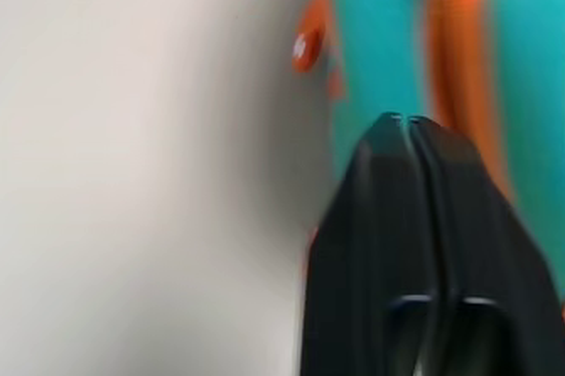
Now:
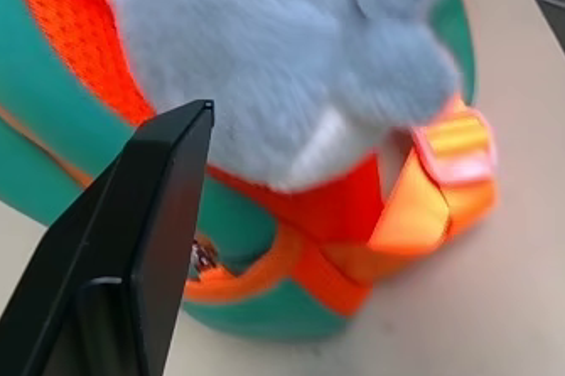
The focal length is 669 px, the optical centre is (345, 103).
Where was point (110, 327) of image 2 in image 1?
on the gripper
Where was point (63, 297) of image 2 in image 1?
on the gripper
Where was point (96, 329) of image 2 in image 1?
on the gripper
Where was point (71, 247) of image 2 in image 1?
on the gripper
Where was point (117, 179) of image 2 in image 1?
on the gripper
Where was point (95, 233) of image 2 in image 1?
on the gripper
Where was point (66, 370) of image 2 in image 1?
on the gripper
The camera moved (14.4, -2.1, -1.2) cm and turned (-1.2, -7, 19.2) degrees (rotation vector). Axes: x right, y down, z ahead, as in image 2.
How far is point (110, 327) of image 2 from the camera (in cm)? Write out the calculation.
In image 1: it moves with the camera, so can't triangulate
Depth by eye ~ 7.8 cm
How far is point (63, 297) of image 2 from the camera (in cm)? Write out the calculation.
In image 1: it moves with the camera, so can't triangulate
Depth by eye ~ 7.3 cm
